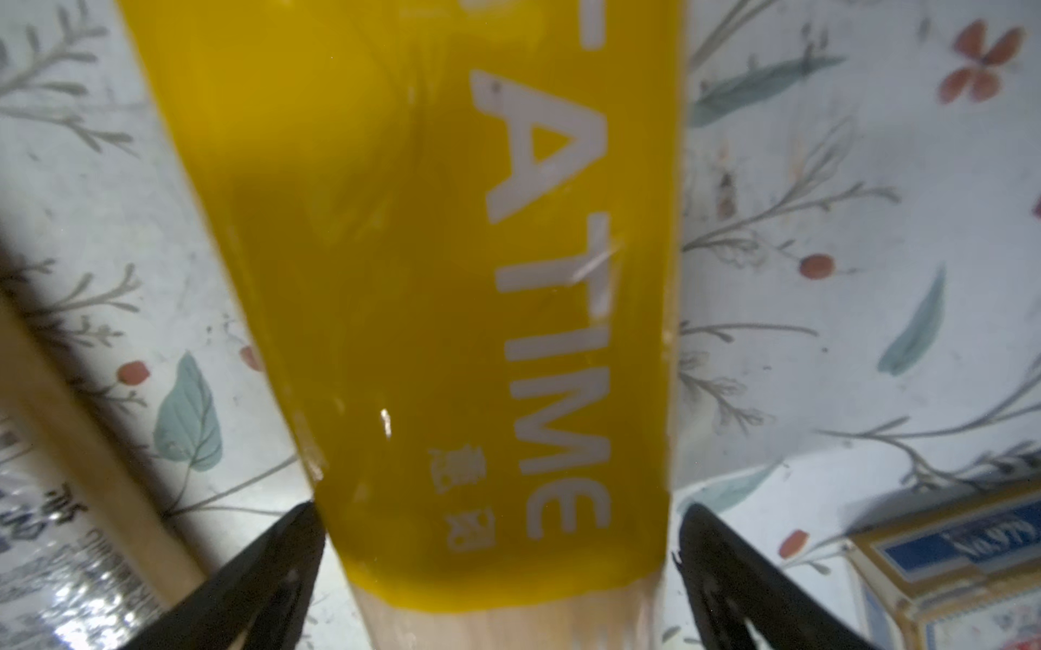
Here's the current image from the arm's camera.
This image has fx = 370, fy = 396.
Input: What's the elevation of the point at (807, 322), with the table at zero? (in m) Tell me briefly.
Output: It's 0.00 meters up.
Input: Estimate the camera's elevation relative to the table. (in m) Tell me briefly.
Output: The camera is at 0.08 meters.
